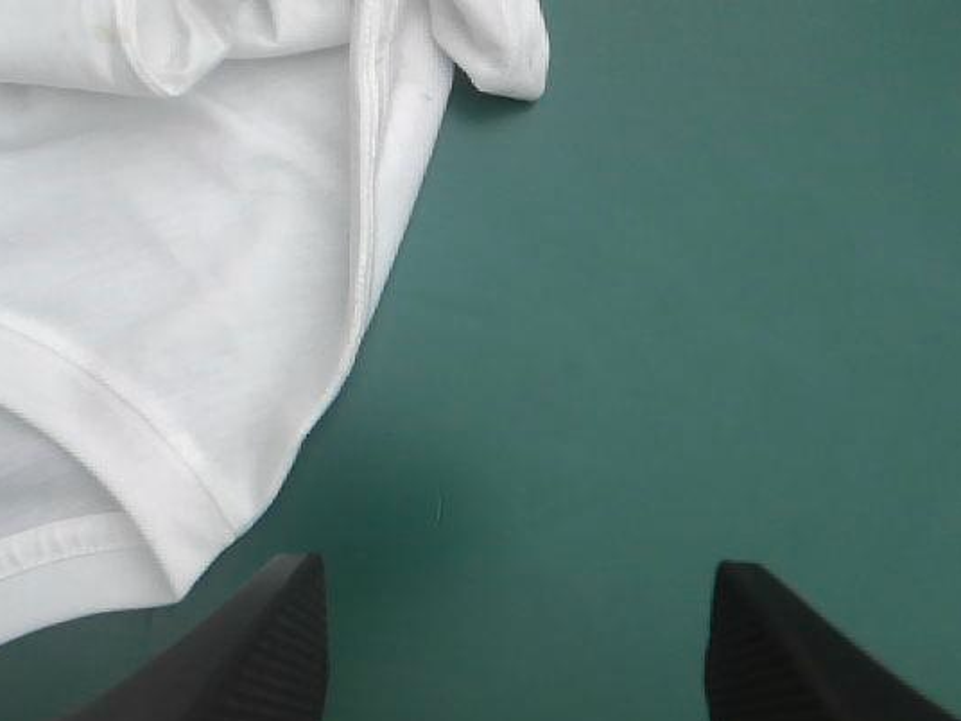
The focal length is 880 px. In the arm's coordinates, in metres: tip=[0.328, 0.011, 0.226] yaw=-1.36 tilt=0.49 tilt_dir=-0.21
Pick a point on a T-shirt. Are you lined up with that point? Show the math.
T-shirt: pixel (155, 235)
Where the gripper would land: (407, 533)
Gap right in the image ~ -0.073 m
Gap up in the image ~ 0.084 m
Image right, in the arm's axes = (cos(yaw), sin(yaw)) = (cos(-1.36), sin(-1.36)) = (0.209, -0.978)
Image up, in the arm's axes = (-sin(yaw), cos(yaw)) = (0.978, 0.209)
Move = gap right * image right + gap up * image up = -0.073 * (0.209, -0.978) + 0.084 * (0.978, 0.209) = (0.067, 0.089) m
Target = tip + move = (0.328, 0.011) + (0.067, 0.089) = (0.395, 0.100) m
Distance to move = sqrt(0.067**2 + 0.089**2) = 0.111 m
Lined up (within 0.02 m)? 0.111 >= 0.02, so no
